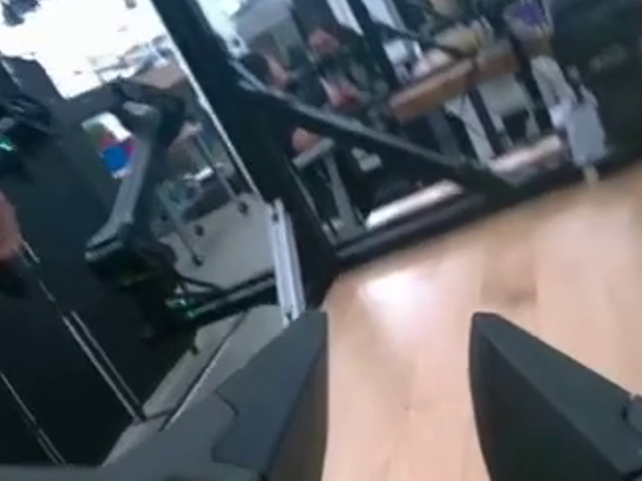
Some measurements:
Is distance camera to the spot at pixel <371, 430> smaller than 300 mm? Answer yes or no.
No.
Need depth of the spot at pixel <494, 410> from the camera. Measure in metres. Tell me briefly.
The spot at pixel <494, 410> sits 0.092 m from the camera.
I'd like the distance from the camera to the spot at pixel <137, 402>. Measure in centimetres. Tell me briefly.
The depth of the spot at pixel <137, 402> is 288.7 cm.
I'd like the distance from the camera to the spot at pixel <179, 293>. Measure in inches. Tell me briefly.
From where the picture was taken, the spot at pixel <179, 293> is about 33.6 in away.
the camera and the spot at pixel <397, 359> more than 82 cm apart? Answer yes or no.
No.
